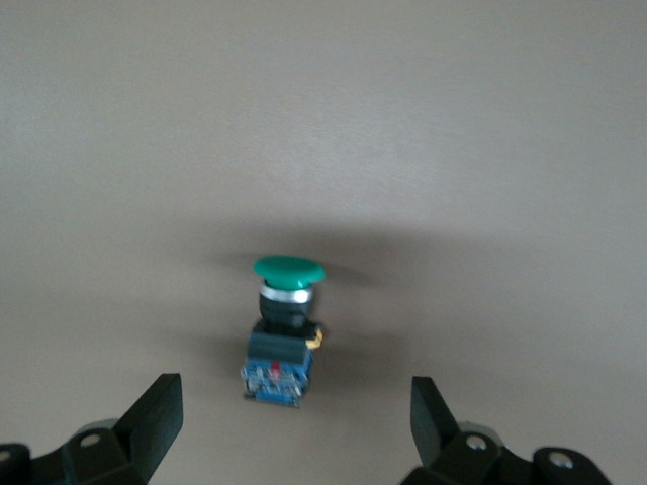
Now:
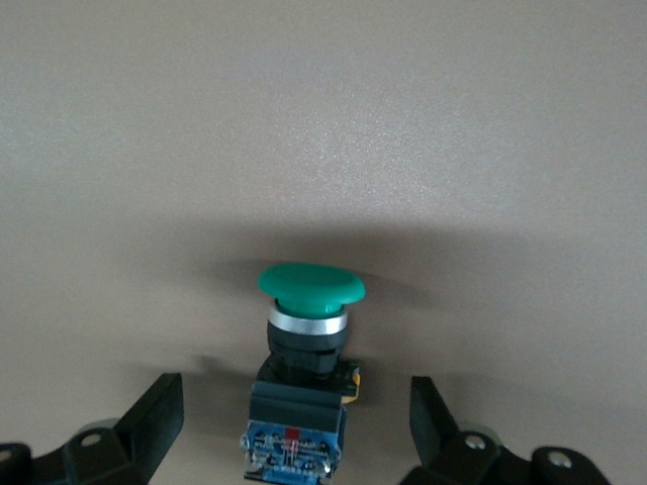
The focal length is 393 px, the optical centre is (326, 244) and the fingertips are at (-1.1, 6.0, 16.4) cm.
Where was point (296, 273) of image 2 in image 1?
[279, 261]
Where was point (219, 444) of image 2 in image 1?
[225, 374]
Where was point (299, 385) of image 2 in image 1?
[280, 334]
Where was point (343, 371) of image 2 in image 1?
[309, 327]
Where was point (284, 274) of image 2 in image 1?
[271, 262]
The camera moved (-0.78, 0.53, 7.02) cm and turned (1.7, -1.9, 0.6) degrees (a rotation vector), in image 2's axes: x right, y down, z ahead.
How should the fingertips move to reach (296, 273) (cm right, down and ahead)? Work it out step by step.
Same point in image 1: (279, 261)
Lens distortion: small
With the camera's turn undone = (279, 261) rotated by (-1.7, 1.9, -0.6) degrees = (292, 273)
Disparity in x = 292 - 296 = -4 px, too small to triangulate
Depth: about 14.7 cm
Right of the camera = (x - centre x) * depth / focal length = (296 - 326) * 14.7 / 393 = -1.1 cm
Down from the camera = (y - centre y) * depth / focal length = (273 - 244) * 14.7 / 393 = 1.1 cm
Offset = (right, down, depth) - fingertips = (-1.1, 1.1, 14.7) - (-1.1, 6.0, 16.4) = (0.0, -4.9, -1.7) cm
Would closing now pinch that exact spot? no
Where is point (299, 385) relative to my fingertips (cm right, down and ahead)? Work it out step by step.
Same point in image 1: (280, 334)
Lens distortion: small
With the camera's turn undone = (280, 334) rotated by (-1.7, 1.9, -0.6) degrees = (294, 346)
Disparity in y = 346 - 385 = -39 px
Pixels from centre = 346 - 244 = 102 px
Depth = (focal length * move down - pixels from centre * move ahead) / disparity = (393 * 0.53 - 102 * 7.02) / (-39) = (208.29 - 716.04) / (-39) = -507.75 / (-39) = 13.0 cm
Right of the camera = (x - centre x) * depth / focal length = (299 - 326) * 13.0 / 393 = -0.9 cm
Down from the camera = (y - centre y) * depth / focal length = (385 - 244) * 13.0 / 393 = 4.7 cm
Offset = (right, down, depth) - fingertips = (-0.9, 4.7, 13.0) - (-1.1, 6.0, 16.4) = (0.2, -1.3, -3.4) cm
Would closing now pinch that exact spot? maybe
